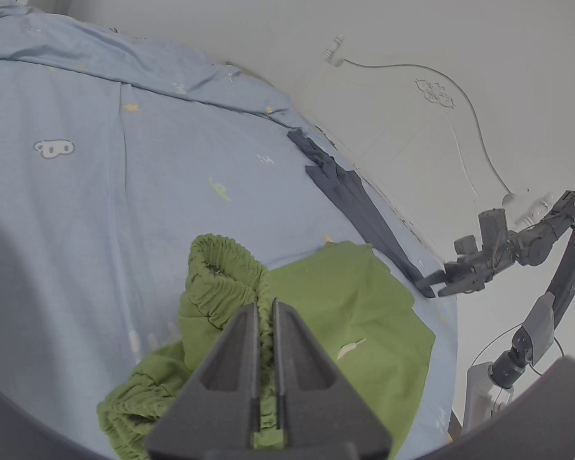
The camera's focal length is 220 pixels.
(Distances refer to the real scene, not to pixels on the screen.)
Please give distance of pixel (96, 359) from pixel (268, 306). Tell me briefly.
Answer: About 13.8 centimeters apart.
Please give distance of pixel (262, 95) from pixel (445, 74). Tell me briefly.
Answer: About 88.6 centimeters apart.
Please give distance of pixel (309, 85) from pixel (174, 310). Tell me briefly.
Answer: About 145.4 centimeters apart.
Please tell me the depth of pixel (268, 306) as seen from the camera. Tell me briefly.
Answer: 9.4 centimeters or so.
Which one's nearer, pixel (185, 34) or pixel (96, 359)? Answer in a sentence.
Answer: It looks like pixel (96, 359) is nearer.
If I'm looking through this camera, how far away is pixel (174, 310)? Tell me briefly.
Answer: Roughly 17.1 centimeters.
